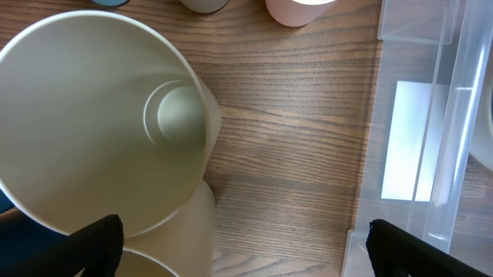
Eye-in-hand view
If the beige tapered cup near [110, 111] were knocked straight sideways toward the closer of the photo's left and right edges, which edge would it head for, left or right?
Left
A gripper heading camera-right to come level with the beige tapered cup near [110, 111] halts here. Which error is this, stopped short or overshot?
Overshot
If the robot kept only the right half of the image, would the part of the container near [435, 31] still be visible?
Yes
